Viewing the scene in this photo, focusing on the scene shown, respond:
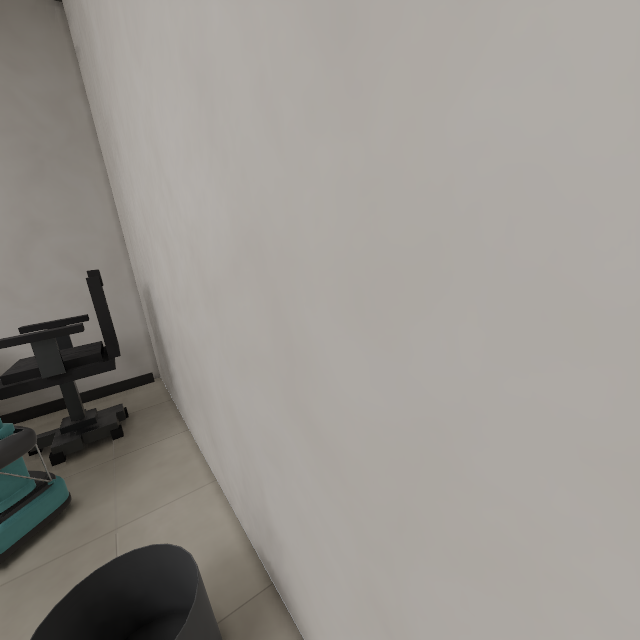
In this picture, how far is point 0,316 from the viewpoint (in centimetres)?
238.8

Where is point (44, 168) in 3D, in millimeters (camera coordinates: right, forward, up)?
(-2084, 2438, 1146)

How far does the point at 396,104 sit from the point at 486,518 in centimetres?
31.8

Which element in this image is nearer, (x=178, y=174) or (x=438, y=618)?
(x=438, y=618)

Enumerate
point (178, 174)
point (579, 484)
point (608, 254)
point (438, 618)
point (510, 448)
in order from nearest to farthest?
point (608, 254), point (579, 484), point (510, 448), point (438, 618), point (178, 174)

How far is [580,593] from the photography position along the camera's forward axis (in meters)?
0.20

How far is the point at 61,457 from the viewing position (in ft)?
5.88

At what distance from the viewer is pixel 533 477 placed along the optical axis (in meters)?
0.21

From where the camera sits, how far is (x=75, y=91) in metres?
2.49

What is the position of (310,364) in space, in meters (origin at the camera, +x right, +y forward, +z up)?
(-0.013, 0.436, -0.060)

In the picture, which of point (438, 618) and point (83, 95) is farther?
point (83, 95)

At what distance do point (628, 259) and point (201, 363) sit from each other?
1.12 meters

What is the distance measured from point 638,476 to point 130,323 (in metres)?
3.25

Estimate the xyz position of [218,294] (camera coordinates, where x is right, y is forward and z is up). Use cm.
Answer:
(-23.1, 73.2, 5.8)

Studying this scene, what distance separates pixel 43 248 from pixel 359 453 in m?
3.10

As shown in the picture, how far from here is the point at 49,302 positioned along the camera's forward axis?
8.310 ft

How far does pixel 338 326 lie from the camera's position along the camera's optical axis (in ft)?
1.18

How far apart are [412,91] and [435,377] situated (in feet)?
0.68

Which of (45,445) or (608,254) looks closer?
(608,254)

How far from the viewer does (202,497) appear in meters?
1.37

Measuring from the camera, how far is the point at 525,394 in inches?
7.98

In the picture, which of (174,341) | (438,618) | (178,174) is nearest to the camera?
(438,618)

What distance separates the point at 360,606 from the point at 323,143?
0.63 metres
